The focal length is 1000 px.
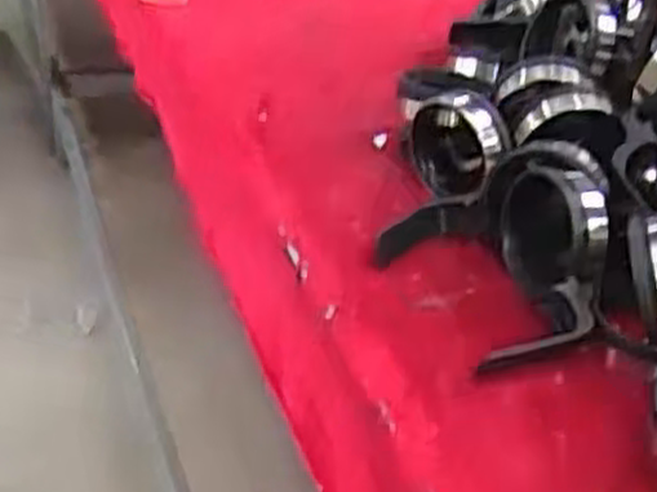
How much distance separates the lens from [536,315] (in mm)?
517

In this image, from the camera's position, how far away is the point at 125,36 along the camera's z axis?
3.320ft

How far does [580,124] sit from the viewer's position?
581 mm

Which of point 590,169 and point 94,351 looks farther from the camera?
point 94,351

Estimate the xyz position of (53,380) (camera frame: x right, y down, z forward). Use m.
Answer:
(-0.473, 0.232, 1.717)

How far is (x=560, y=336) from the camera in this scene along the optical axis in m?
0.51

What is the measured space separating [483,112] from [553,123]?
0.160 feet

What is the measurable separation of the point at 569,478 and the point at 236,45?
18.70 inches

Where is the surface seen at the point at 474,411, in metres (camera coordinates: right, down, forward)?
(0.069, 0.078, 0.469)

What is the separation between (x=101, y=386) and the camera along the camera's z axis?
1.66 m

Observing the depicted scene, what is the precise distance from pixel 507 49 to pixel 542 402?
35.2 centimetres

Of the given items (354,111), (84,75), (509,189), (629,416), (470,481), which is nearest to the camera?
(470,481)

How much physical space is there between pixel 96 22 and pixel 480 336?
186.5cm

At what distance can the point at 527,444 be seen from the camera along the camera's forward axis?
456mm

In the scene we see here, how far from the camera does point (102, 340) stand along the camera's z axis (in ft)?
5.39

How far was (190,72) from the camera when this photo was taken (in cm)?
86.8

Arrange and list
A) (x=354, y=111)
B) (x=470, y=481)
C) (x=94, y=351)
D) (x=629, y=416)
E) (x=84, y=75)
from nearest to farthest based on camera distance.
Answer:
1. (x=470, y=481)
2. (x=629, y=416)
3. (x=354, y=111)
4. (x=94, y=351)
5. (x=84, y=75)

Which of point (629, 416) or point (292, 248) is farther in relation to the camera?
point (292, 248)

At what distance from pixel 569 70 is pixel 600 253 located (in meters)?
0.14

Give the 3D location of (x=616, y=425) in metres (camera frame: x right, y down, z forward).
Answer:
(0.137, 0.086, 0.471)

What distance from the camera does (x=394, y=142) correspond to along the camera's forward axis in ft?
2.26

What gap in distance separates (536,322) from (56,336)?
1317 millimetres
